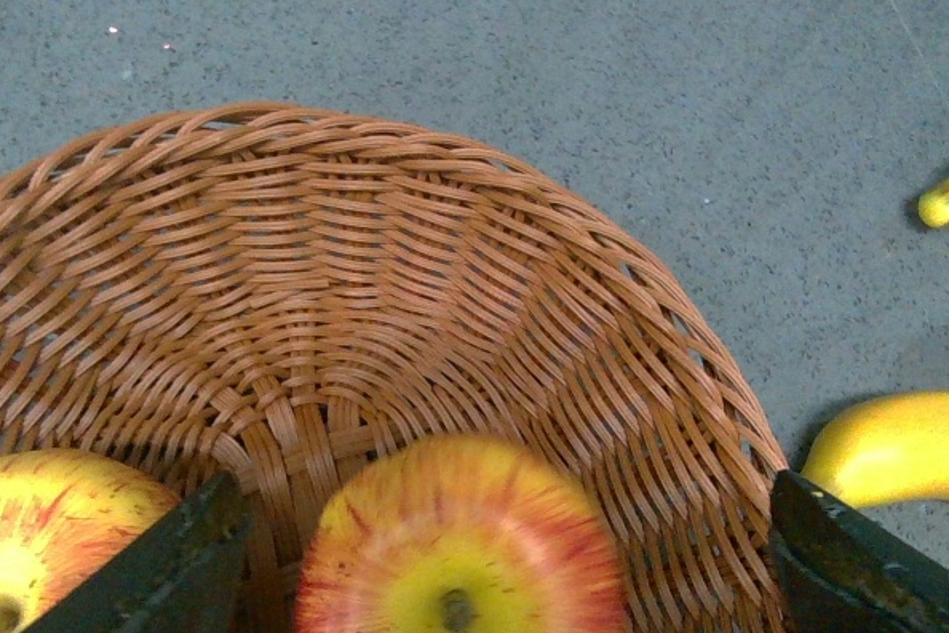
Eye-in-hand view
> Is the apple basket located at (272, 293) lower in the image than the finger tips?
no
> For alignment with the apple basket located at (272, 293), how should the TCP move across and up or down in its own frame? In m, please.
left: 0.064 meters, down: 0.022 meters
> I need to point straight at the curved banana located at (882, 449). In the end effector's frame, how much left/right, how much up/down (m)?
right: 0.142 meters, down: 0.068 meters
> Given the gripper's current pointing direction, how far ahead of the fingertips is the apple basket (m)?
0.118 meters
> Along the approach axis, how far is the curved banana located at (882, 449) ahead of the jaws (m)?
0.090 meters
